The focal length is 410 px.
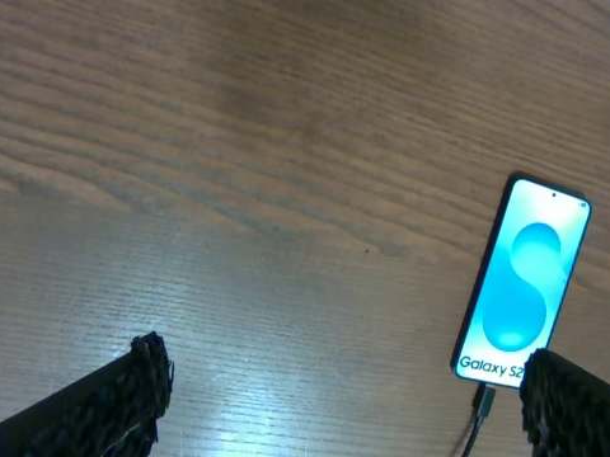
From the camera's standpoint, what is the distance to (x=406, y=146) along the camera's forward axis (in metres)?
0.280

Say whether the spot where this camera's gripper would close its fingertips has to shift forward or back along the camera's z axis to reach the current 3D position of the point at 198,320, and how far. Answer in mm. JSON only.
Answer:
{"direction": "forward", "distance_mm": 178}

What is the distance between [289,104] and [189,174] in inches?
2.98

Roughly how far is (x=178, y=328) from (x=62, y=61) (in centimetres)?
16.9

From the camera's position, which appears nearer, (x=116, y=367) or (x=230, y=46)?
(x=116, y=367)

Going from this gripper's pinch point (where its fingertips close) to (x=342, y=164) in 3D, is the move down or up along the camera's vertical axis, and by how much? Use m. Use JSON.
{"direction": "up", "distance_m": 0.077}

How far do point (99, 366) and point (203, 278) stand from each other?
8.2 centimetres

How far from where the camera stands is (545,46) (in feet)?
0.943

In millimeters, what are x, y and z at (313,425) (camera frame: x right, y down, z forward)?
(6, 141, 294)

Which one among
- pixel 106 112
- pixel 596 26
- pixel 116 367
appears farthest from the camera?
pixel 596 26

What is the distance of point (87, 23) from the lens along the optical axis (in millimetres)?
243

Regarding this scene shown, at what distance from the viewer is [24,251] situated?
25.3 centimetres

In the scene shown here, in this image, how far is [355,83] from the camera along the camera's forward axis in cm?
27.0

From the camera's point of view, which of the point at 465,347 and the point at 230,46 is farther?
the point at 465,347

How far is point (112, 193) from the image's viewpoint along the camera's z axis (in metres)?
0.256

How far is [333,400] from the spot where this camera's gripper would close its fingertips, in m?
0.219

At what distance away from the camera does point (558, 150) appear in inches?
11.78

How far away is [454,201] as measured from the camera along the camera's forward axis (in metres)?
0.290

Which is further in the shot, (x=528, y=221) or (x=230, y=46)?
(x=528, y=221)

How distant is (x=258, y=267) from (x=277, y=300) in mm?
26

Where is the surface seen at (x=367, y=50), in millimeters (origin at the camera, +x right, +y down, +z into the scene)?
(42, -117, 268)

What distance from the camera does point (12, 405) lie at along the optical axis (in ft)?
0.860

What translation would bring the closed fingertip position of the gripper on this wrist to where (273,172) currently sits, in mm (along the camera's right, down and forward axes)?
(-28, -70, 174)

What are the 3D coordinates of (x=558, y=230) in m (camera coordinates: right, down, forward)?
(0.193, 0.001, 0.297)

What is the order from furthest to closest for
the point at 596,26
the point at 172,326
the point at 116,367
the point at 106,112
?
the point at 596,26, the point at 172,326, the point at 106,112, the point at 116,367

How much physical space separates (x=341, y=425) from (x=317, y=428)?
1.8cm

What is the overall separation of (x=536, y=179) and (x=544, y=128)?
0.127 feet
